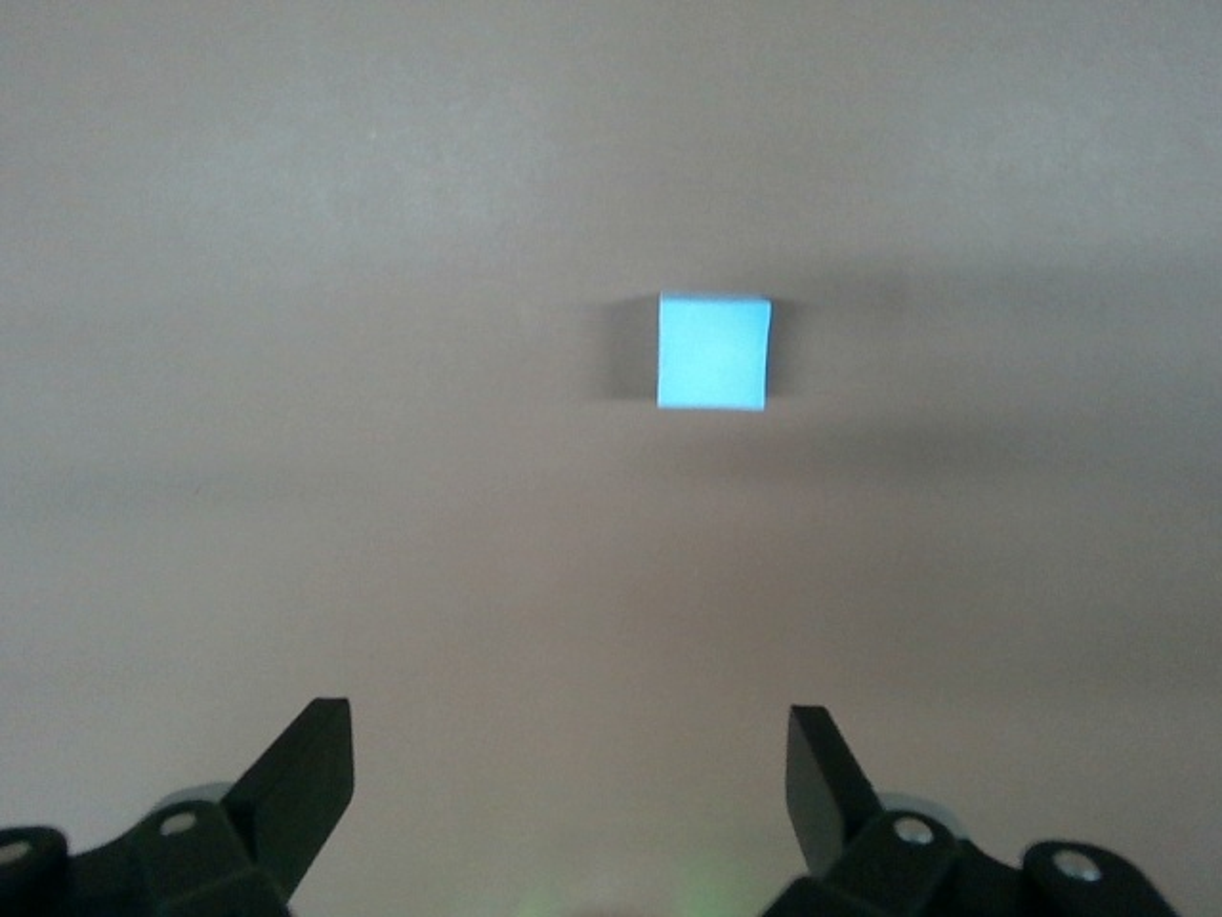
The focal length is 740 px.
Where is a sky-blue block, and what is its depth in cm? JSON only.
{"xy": [711, 335], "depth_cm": 40.7}
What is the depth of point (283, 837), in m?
0.12
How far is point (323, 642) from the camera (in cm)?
54.3
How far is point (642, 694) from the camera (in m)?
0.55
